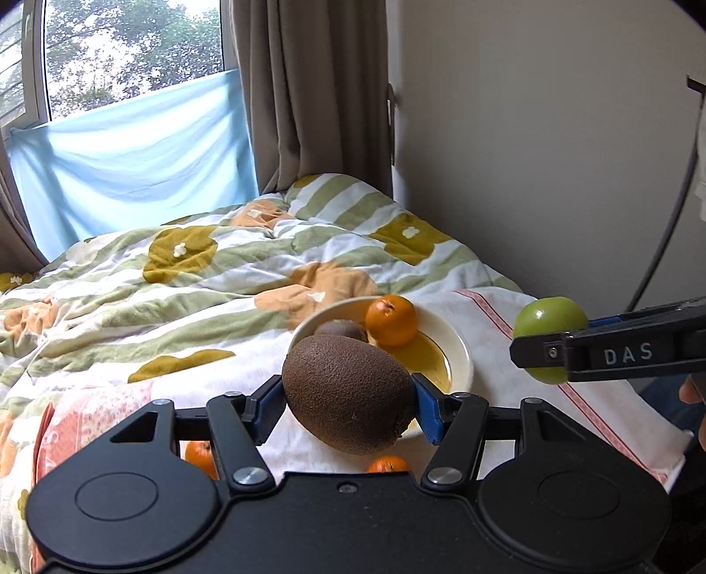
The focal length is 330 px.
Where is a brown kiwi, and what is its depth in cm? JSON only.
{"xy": [347, 391], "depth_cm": 12.0}
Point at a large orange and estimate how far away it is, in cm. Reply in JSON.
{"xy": [391, 317], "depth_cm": 35.4}
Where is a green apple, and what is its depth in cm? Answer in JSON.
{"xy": [552, 313], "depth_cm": 16.5}
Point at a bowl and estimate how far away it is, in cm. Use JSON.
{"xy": [437, 353], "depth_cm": 36.2}
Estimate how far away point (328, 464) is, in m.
0.27
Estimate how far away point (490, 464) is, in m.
0.26
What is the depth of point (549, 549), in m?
0.04
